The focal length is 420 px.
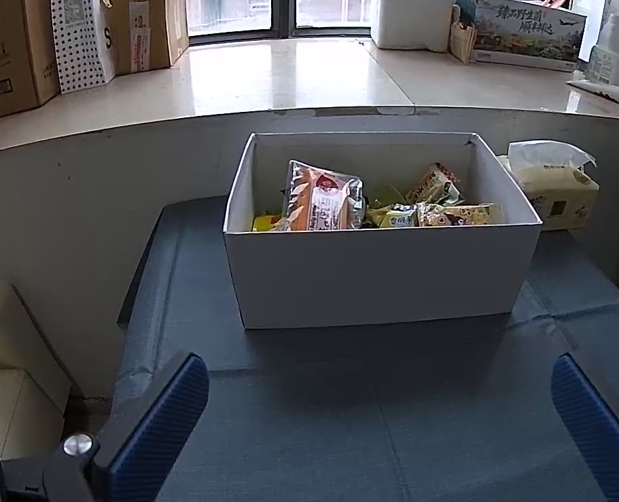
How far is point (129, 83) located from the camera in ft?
2.325

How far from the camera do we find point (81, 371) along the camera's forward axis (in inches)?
33.85

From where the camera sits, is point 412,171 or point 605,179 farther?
point 605,179

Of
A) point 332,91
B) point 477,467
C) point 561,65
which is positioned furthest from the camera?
point 561,65

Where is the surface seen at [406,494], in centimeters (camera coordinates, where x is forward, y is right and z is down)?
(27.8, 6.7, 19.0)

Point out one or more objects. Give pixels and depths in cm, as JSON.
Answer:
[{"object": "white open-topped box", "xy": [384, 270], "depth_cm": 36.9}, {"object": "pale stone sill", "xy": [282, 83], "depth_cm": 63.6}, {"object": "blue cloth", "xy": [391, 477], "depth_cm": 29.1}, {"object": "printed carton", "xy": [526, 32], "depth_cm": 74.4}]

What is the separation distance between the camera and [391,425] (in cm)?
32.7

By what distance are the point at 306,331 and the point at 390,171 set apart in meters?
0.240

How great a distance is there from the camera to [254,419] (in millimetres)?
339

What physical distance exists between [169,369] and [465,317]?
1.214 ft

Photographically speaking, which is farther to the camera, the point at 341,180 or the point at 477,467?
the point at 341,180

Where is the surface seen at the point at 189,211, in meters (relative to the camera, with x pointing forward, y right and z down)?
(0.591, -0.176, -0.055)

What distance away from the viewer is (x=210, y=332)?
418 mm

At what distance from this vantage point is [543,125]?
572 millimetres

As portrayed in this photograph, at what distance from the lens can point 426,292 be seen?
1.271 ft

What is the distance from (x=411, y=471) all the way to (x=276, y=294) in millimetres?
197

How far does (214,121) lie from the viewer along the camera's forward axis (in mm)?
543

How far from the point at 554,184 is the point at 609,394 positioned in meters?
0.488
